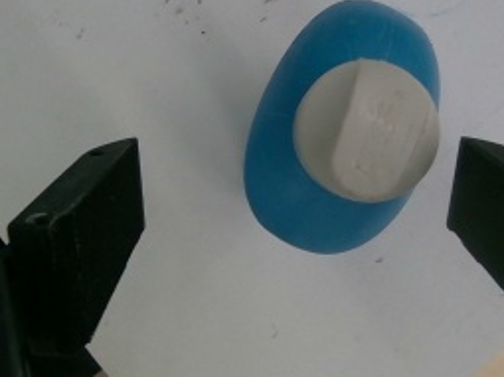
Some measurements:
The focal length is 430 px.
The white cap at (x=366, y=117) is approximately 32mm in width.
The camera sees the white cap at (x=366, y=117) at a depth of 94mm.
